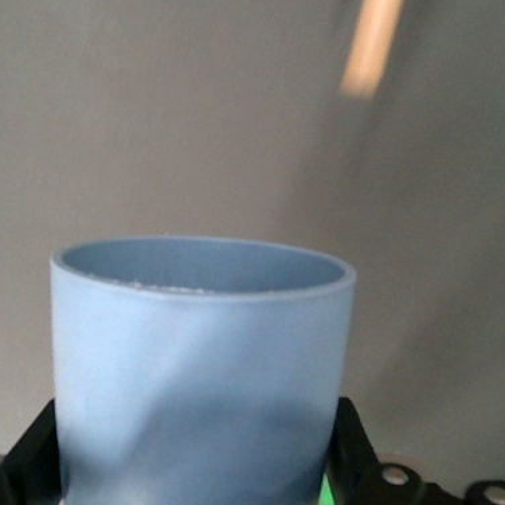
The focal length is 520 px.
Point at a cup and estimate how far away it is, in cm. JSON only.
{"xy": [200, 345], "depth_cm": 9.8}
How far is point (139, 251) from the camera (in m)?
0.171
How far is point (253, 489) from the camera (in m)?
0.109
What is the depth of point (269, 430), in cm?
10.7
